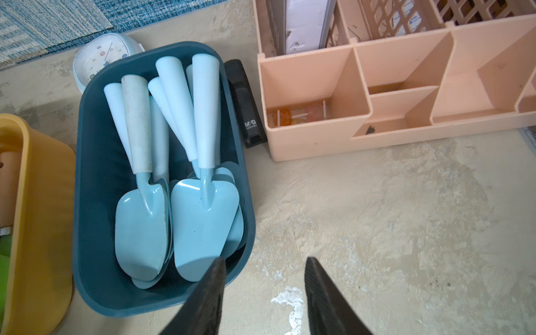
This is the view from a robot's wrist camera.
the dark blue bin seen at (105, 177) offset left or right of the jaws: 18.1 centimeters to the left
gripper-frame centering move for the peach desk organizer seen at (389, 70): 12.8 centimeters to the right; 8.4 centimeters up
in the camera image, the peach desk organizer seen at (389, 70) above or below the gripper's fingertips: above
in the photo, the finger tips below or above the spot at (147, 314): above
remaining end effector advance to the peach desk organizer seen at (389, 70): 15.5 centimeters
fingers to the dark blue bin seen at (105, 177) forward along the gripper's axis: 11.9 centimeters
